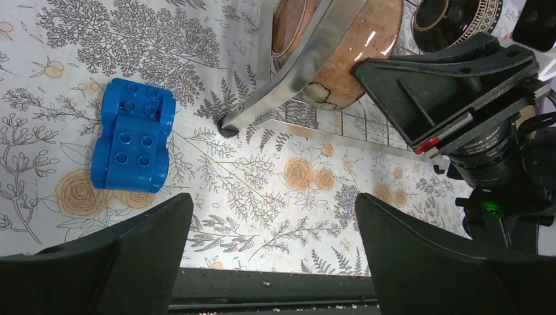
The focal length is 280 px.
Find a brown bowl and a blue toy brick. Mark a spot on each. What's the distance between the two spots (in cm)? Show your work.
Brown bowl: at (332, 91), depth ≈ 22.9 cm
Blue toy brick: at (130, 155), depth ≈ 21.9 cm
Offset across the image ≈ 16.9 cm
Depth offset = 22.9 - 21.9 = 1.0 cm
Distance = √(offset across the image² + depth offset²) = √(16.9² + 1.0²) = 16.9 cm
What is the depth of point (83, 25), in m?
0.248
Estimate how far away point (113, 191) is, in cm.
24.3
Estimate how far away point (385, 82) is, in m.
0.213
